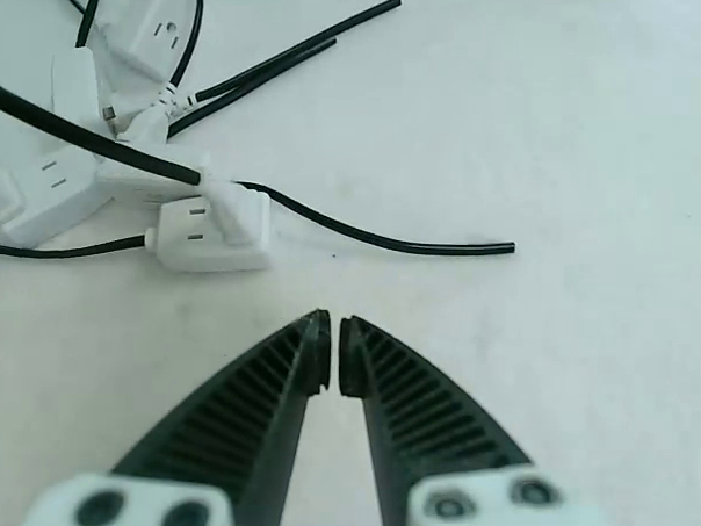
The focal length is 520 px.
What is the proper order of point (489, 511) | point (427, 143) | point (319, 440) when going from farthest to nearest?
1. point (427, 143)
2. point (319, 440)
3. point (489, 511)

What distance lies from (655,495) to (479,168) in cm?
15.2

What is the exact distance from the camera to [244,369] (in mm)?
109

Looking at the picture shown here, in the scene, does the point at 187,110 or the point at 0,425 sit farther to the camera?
the point at 187,110

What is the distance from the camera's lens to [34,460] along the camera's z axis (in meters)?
0.202

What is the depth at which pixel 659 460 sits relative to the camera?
0.190 meters

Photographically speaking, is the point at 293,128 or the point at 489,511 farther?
the point at 293,128

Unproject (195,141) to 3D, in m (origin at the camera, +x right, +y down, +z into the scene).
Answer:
(-0.077, -0.061, 0.265)

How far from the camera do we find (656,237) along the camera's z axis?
0.229 meters

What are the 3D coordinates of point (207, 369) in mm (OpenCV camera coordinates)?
(-58, 43, 214)

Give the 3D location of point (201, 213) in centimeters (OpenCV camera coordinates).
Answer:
(-6.3, -2.1, 22.4)

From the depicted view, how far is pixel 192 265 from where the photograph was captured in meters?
0.226

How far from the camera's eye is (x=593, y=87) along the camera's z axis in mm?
268

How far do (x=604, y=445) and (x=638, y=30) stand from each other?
22.5cm

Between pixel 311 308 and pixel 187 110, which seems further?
pixel 187 110

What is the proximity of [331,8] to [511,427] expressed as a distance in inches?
9.60

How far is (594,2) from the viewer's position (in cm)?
29.4

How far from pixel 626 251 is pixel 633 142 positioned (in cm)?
6.1

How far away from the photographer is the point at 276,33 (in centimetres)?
29.5

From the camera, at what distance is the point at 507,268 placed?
0.226 m

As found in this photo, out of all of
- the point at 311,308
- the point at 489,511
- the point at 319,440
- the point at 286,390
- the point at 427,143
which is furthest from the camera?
the point at 427,143

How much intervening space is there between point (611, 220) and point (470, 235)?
64mm

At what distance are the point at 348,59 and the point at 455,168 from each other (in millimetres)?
89
